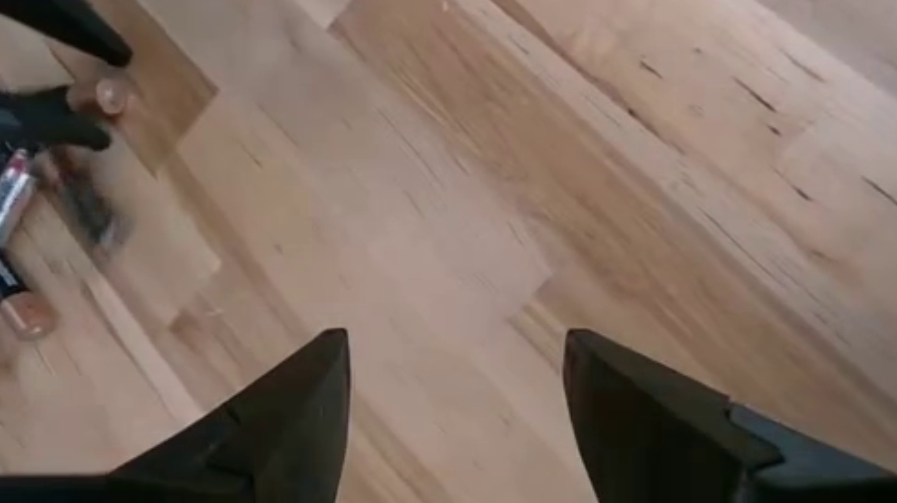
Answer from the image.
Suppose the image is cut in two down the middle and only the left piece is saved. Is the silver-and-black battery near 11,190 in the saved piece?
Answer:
Yes.
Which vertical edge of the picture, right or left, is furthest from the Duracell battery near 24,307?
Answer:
Right.
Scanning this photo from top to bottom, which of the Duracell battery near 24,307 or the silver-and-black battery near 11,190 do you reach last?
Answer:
The Duracell battery.
